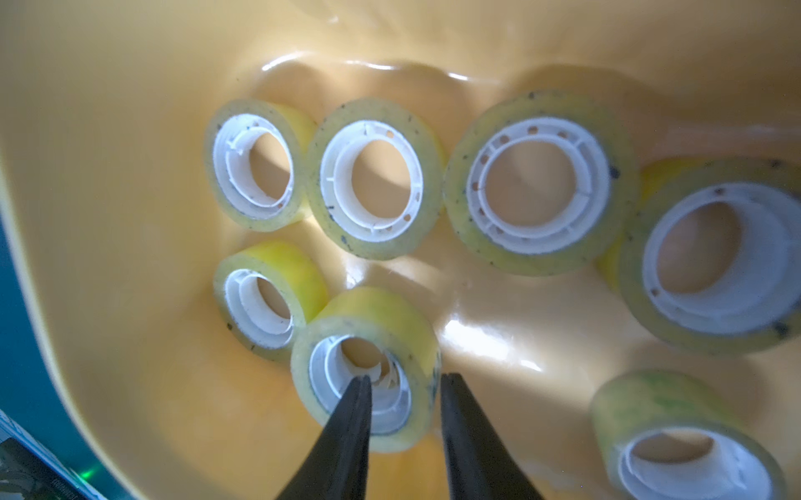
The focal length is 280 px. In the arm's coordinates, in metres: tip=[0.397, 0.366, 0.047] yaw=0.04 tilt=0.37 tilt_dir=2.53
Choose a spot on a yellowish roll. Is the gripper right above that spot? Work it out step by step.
Yellowish roll: pixel (368, 320)
Spot straight below the gripper: (400, 402)
Gap right in the picture ≈ -0.010 m
Gap up in the picture ≈ 0.028 m
Picture right, in the arm's axes = (cos(yaw), sin(yaw)) = (cos(0.04), sin(0.04)) = (0.999, 0.040)
Picture up, in the arm's axes = (-sin(yaw), cos(yaw)) = (-0.040, 0.999)
Move = gap right · picture right + gap up · picture up = -0.010 · (0.999, 0.040) + 0.028 · (-0.040, 0.999) = (-0.011, 0.028) m
Goal = tip + move = (0.397, 0.366) + (-0.011, 0.028) = (0.386, 0.394) m
Distance to move = √((-0.011)² + 0.028²) = 0.030 m
Lined up (within 0.02 m)? 0.030 ≥ 0.02, so no
